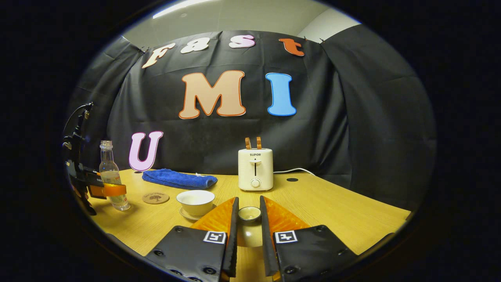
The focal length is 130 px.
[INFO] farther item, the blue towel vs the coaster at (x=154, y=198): The blue towel.
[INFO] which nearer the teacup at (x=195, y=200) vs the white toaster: The teacup.
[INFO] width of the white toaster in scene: 4.8 inches.
